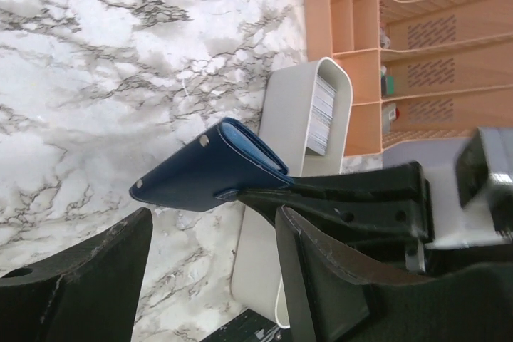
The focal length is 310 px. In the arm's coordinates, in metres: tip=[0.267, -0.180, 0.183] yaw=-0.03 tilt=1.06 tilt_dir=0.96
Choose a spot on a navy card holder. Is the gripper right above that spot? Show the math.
Navy card holder: pixel (226, 163)
Going straight down, the gripper lands at: (85, 188)
Gap right in the image ≈ 0.045 m
Gap up in the image ≈ 0.023 m
Image right, in the arm's axes = (cos(yaw), sin(yaw)) = (cos(-0.03), sin(-0.03)) = (1.000, -0.030)
Image up, in the arm's axes = (-sin(yaw), cos(yaw)) = (0.030, 1.000)
Move = gap right × image right + gap up × image up = 0.045 × (1.000, -0.030) + 0.023 × (0.030, 1.000) = (0.046, 0.022) m
New position = tip + move = (0.267, -0.180) + (0.046, 0.022) = (0.313, -0.158) m
Length of the move = √(0.046² + 0.022²) = 0.051 m
Lined up (within 0.02 m)? 0.051 ≥ 0.02, so no
